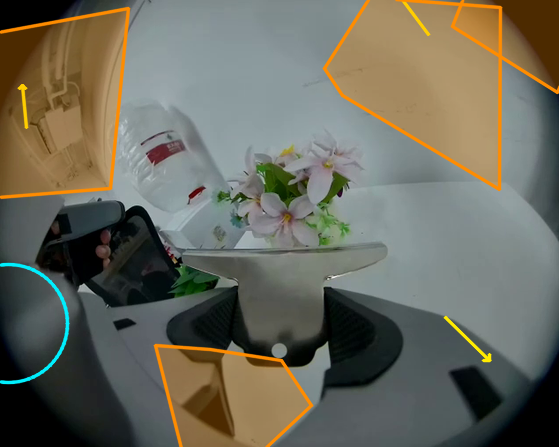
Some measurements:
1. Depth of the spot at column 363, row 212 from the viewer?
Depth: 26.6 cm.
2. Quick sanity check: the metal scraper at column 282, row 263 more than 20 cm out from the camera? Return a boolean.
false
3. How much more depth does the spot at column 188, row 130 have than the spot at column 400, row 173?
by 13.4 cm
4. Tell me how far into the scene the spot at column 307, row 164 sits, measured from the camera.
The depth is 11.9 cm.
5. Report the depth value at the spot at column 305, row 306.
About 7.8 cm from the camera.
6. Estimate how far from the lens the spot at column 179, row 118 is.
Roughly 40.1 cm from the viewpoint.
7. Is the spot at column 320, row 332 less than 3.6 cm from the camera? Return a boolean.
false
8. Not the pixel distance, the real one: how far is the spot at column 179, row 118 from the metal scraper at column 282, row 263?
Close to 71.3 cm.
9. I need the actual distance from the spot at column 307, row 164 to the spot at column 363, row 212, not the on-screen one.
That's roughly 22.0 cm.
